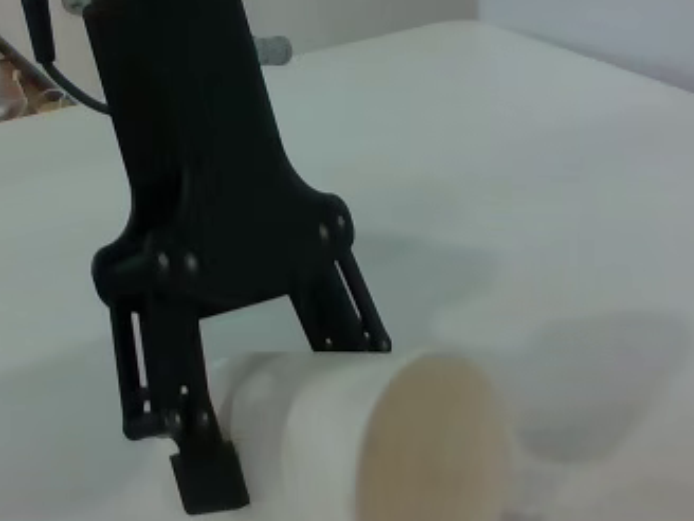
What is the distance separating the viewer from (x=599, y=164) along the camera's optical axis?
0.62m

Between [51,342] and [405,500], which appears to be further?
[51,342]

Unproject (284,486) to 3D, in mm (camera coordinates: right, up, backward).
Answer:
(-16, -57, -324)

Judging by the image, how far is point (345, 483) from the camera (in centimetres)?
30.9

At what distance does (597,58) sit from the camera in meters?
0.77

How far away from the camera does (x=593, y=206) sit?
0.58 m

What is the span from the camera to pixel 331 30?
1.44 m

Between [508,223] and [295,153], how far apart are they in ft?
0.49

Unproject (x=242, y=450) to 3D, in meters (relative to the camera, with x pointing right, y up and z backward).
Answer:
(-0.027, -0.050, -0.334)

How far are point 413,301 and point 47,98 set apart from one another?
7.714 feet

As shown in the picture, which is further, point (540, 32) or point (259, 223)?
point (540, 32)

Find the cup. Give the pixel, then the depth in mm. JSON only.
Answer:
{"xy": [390, 477], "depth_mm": 318}

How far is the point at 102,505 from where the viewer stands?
1.339ft

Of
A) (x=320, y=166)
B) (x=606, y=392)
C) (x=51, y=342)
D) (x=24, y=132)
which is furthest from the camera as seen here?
(x=24, y=132)

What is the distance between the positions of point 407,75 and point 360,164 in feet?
0.46

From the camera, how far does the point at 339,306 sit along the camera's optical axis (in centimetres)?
35.4

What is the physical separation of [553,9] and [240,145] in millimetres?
493

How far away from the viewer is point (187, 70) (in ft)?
1.06
